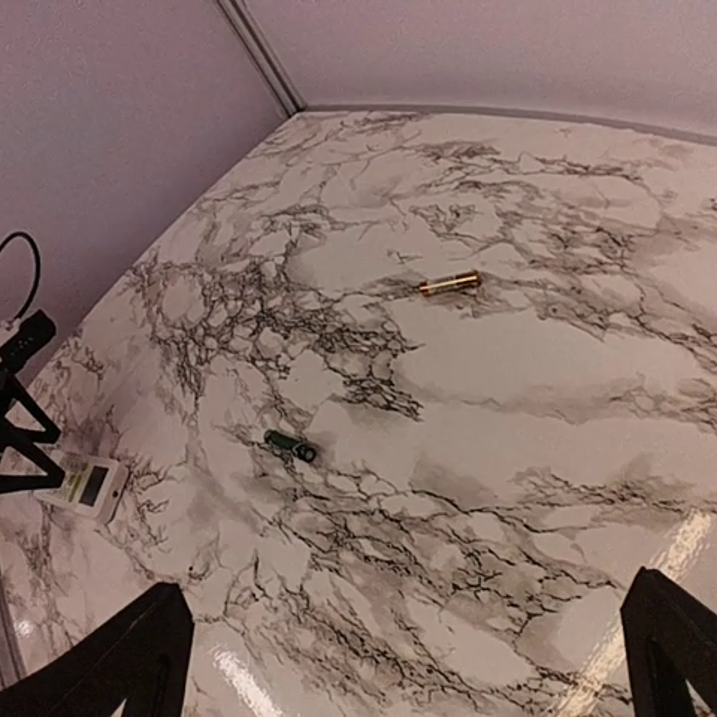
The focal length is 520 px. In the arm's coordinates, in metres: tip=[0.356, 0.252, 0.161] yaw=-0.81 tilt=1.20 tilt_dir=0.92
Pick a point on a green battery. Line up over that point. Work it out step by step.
Green battery: at (296, 447)
Where the gripper would land: (530, 667)
Error right in the picture: about -0.132 m
Error up in the picture: about 0.145 m
Picture right, in the arm's axes = (cos(yaw), sin(yaw)) = (cos(-0.81), sin(-0.81)) = (0.689, -0.724)
Picture up, in the arm's axes = (-sin(yaw), cos(yaw)) = (0.724, 0.689)
Move = error right * picture right + error up * picture up = -0.132 * (0.689, -0.724) + 0.145 * (0.724, 0.689) = (0.014, 0.195) m
New position = tip + move = (0.356, 0.252) + (0.014, 0.195) = (0.370, 0.447) m
Distance to move = sqrt(0.014^2 + 0.195^2) = 0.196 m
Lined up before the move (within 0.02 m)? 0.196 >= 0.02, so no
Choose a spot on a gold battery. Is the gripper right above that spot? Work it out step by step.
Gold battery: at (459, 283)
Where the gripper would land: (530, 667)
Error right in the picture: about -0.013 m
Error up in the picture: about 0.250 m
Picture right, in the arm's axes = (cos(yaw), sin(yaw)) = (cos(-0.81), sin(-0.81)) = (0.689, -0.724)
Picture up, in the arm's axes = (-sin(yaw), cos(yaw)) = (0.724, 0.689)
Move = error right * picture right + error up * picture up = -0.013 * (0.689, -0.724) + 0.250 * (0.724, 0.689) = (0.172, 0.182) m
New position = tip + move = (0.356, 0.252) + (0.172, 0.182) = (0.528, 0.434) m
Distance to move = sqrt(0.172^2 + 0.182^2) = 0.250 m
Lined up (within 0.02 m)? 0.250 >= 0.02, so no
